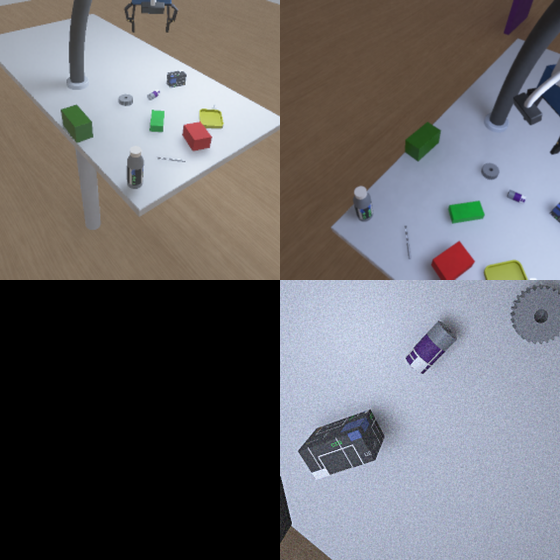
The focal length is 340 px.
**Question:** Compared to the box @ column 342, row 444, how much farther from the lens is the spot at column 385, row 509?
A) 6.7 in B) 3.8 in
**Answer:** B)

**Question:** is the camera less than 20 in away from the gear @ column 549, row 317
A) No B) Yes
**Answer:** B)

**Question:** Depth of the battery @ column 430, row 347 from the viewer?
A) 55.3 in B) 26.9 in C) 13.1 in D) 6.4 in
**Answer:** C)

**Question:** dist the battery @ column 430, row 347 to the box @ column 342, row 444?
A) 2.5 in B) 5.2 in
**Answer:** B)

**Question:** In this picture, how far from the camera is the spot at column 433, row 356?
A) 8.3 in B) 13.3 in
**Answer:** B)

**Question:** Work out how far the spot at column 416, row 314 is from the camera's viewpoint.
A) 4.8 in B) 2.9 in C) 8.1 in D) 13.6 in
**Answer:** D)

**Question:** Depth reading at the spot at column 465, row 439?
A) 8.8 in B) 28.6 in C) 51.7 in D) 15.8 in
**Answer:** D)

